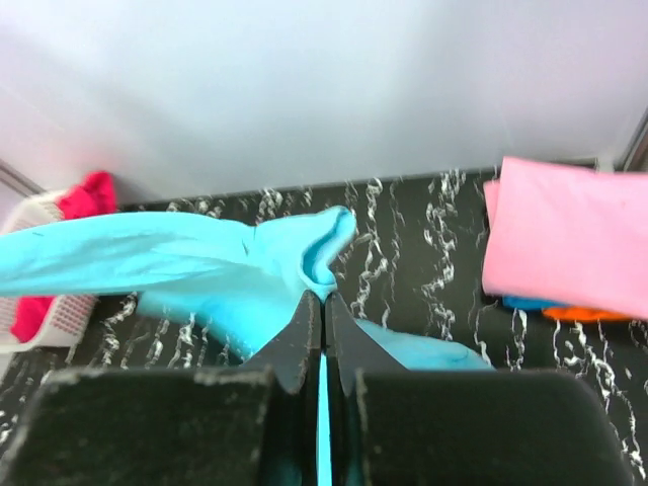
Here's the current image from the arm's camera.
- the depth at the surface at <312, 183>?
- That's 0.800 metres.
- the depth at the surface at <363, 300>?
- That's 0.646 metres.
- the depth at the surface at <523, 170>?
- That's 0.590 metres.
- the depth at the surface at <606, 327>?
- That's 0.528 metres.
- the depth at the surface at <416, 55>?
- That's 0.529 metres.
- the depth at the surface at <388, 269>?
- That's 0.661 metres.
